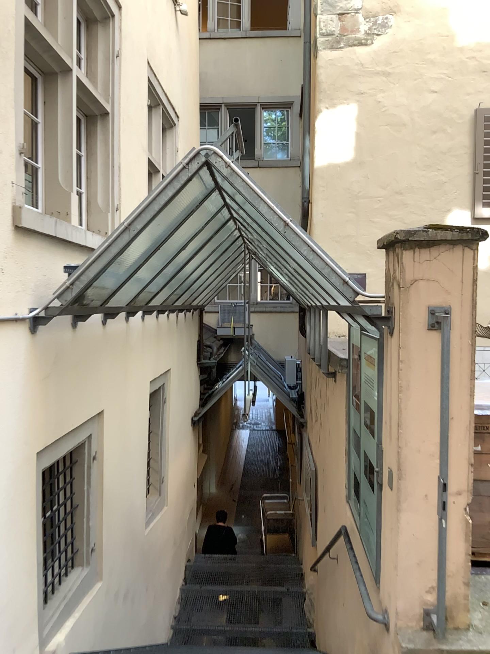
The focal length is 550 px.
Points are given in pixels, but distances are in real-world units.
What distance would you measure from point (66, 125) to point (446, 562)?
3411mm

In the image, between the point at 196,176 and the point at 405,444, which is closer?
the point at 405,444

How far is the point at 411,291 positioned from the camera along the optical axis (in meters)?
2.41

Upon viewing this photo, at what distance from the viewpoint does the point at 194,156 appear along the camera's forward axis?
2801mm

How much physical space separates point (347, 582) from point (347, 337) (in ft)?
5.94

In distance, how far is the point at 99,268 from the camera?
292cm

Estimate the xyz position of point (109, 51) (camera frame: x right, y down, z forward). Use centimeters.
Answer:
(-117, -234, 470)

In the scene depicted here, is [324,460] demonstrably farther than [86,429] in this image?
Yes

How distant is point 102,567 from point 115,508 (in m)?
0.52

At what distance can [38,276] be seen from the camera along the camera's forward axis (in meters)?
2.96

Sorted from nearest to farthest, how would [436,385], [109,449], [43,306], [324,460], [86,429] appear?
1. [436,385]
2. [43,306]
3. [86,429]
4. [109,449]
5. [324,460]

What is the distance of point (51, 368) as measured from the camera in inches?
124

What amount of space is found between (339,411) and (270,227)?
2086 millimetres

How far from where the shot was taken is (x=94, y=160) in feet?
14.3

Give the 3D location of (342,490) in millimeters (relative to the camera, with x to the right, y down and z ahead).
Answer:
(748, 1288, 4281)

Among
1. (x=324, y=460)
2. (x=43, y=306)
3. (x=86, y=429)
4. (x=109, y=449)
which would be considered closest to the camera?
(x=43, y=306)

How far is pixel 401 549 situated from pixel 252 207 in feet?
6.04

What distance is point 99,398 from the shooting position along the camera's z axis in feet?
13.3

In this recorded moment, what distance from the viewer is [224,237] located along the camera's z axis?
4.39 meters

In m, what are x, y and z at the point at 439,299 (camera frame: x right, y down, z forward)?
(0.85, -0.11, 2.41)

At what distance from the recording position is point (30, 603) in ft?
9.46

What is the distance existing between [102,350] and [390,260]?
2.43 m
